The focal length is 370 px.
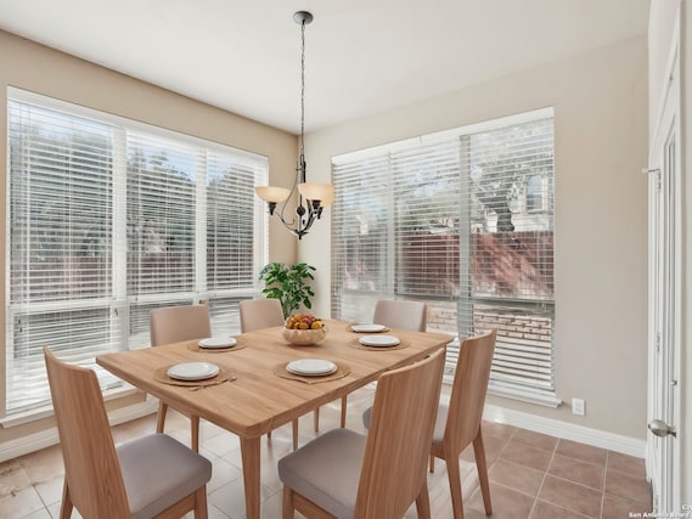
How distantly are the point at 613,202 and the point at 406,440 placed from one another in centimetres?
238

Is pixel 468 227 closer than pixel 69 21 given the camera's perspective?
No

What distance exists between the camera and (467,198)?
3.26 meters

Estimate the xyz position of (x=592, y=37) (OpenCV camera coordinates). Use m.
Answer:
(1.69, -1.53, 2.51)

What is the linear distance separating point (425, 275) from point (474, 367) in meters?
1.96

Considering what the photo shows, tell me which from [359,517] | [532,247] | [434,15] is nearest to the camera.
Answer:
[359,517]

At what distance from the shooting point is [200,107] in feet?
11.8

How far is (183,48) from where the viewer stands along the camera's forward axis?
2661 mm

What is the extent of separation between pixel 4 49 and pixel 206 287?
7.48ft

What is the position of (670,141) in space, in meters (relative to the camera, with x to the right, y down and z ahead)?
(1.34, -0.49, 1.52)

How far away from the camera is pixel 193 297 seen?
141 inches

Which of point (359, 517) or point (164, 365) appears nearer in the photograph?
point (359, 517)

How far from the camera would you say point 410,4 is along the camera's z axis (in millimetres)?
2199

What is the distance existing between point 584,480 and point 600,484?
0.08 m

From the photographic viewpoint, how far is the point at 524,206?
2956 millimetres

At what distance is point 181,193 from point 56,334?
1.53 metres

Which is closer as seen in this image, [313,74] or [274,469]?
[274,469]

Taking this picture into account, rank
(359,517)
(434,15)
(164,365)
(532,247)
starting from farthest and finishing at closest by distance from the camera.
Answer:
(532,247) > (434,15) > (164,365) > (359,517)

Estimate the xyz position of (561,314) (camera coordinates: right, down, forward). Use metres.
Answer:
(1.63, 0.41, 2.78)

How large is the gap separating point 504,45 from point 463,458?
2909 mm

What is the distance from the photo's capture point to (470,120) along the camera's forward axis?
3.23 metres

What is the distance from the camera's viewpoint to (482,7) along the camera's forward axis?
2.22m

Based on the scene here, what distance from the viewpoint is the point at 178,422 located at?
9.85 feet
